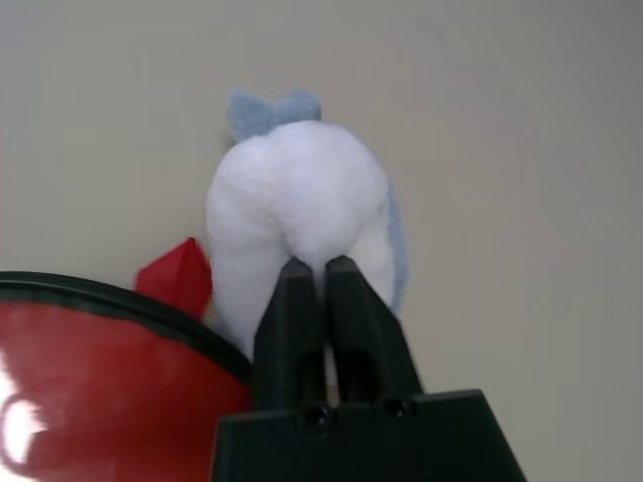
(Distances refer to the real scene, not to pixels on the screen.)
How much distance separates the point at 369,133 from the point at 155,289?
136 millimetres

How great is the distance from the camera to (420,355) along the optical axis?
7.71 inches

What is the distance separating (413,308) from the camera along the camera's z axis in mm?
201

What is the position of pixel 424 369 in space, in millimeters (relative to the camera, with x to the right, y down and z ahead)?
(54, 64, 195)

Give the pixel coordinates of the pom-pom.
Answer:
[300, 206]

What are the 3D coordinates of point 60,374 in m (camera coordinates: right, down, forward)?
(-0.083, 0.044, 0.128)

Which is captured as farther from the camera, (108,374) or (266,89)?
(266,89)

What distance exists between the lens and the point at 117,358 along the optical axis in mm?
134

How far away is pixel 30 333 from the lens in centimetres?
12.7

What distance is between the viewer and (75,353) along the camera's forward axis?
0.130 metres

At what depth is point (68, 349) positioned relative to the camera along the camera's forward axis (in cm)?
13.0

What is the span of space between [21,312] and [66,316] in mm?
13

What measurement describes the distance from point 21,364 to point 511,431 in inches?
8.88

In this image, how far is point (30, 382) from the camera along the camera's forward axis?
125 millimetres

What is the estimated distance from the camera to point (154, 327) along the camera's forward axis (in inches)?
5.58

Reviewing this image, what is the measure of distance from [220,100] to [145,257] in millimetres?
79
